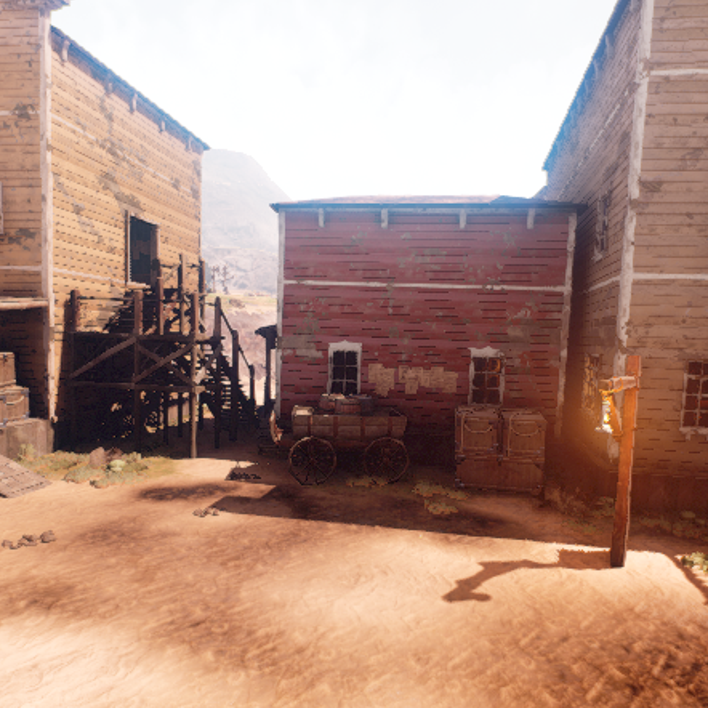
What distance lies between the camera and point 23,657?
5.45 metres

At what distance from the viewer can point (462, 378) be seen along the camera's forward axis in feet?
45.9

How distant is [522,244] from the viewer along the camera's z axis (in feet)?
44.6

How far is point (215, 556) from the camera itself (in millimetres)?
8030

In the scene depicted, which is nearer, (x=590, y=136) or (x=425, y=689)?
(x=425, y=689)

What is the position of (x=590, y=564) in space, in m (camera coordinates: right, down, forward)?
(3.86, 3.44, 7.93)

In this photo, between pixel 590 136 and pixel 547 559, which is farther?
pixel 590 136

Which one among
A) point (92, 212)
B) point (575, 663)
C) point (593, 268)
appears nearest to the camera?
point (575, 663)

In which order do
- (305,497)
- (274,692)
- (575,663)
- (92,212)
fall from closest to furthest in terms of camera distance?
(274,692) < (575,663) < (305,497) < (92,212)

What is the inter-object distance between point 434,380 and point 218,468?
6209mm

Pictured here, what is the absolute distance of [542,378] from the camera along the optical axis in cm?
1356

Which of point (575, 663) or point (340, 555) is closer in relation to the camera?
point (575, 663)

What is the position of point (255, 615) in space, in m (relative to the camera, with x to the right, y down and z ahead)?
(-1.22, 3.29, 6.32)

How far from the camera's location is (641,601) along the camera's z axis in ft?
22.1

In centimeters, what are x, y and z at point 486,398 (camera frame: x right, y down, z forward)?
(369, 125, 1392)

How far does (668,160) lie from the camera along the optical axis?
1022cm

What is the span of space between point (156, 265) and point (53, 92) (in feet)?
19.4

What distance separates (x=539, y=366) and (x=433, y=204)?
5185 millimetres

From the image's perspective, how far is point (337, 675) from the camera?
5183mm

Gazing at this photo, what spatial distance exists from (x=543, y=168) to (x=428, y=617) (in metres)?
20.6

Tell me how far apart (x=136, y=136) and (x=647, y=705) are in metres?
19.6

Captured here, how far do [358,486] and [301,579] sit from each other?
15.8 ft

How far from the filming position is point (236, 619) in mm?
6232
